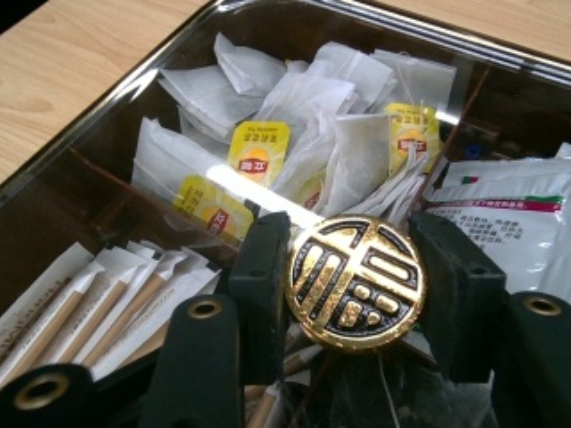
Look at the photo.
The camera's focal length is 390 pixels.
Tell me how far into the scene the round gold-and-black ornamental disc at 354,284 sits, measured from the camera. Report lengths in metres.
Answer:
0.083 metres
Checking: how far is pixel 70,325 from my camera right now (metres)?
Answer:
0.143 metres
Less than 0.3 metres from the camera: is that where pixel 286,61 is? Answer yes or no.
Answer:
yes
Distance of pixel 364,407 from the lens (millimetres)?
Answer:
102 millimetres
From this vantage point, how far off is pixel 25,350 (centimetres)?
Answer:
13.7 centimetres
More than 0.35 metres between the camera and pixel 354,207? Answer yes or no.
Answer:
no
